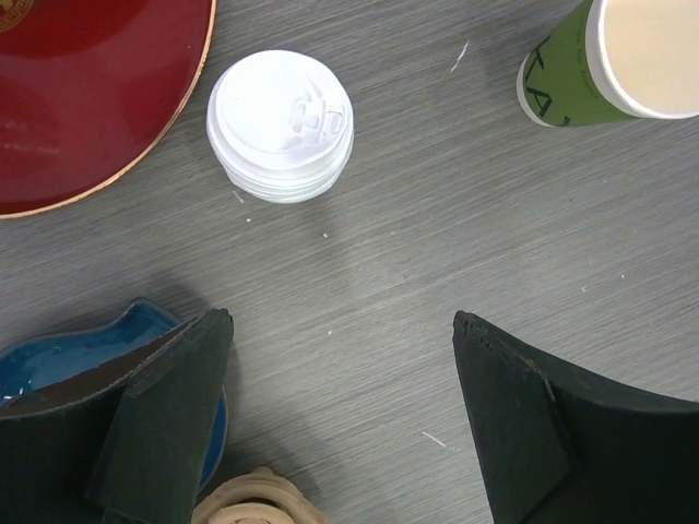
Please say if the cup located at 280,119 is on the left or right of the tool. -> left
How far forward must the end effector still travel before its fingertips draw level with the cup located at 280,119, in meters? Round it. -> 0.15
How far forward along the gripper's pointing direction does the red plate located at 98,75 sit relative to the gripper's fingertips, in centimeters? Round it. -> 20
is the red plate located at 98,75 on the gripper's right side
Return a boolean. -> false
